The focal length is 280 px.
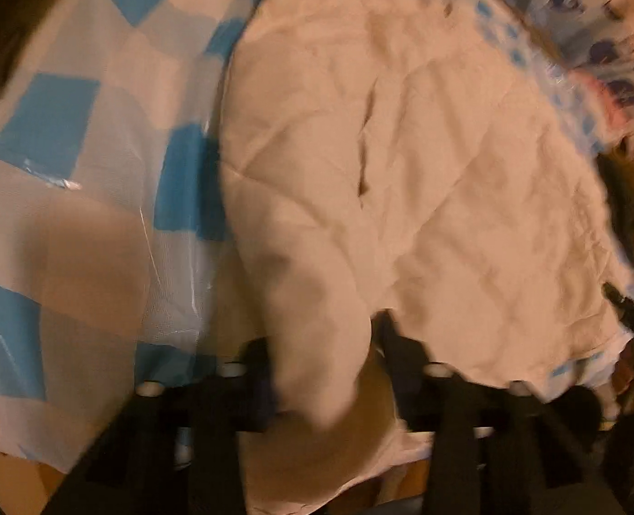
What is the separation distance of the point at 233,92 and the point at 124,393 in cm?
14.0

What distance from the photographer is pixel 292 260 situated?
90 mm

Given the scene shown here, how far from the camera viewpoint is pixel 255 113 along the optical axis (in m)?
0.104

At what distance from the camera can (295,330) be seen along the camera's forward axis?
0.086 meters

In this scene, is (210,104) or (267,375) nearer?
(267,375)

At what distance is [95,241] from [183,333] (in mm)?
53

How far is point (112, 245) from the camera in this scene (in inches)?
3.54

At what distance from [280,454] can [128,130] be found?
5.42 inches

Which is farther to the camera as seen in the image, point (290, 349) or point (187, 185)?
point (187, 185)

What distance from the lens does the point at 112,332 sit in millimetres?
90

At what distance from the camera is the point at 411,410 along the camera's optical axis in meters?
0.072

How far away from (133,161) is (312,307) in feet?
0.298

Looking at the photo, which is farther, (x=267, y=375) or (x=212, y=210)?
(x=212, y=210)

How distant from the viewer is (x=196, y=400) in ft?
0.221

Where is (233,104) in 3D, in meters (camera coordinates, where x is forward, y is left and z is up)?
(0.105, 0.037, 0.065)

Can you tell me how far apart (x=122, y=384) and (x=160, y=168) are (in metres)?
0.094

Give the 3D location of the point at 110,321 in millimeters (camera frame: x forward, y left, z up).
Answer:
(89, 84, -27)

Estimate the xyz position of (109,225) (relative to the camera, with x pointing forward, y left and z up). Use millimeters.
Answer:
(88, 82, 11)

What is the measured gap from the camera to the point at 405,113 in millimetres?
149

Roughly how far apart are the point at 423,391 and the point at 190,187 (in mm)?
115

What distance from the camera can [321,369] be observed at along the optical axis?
83 mm
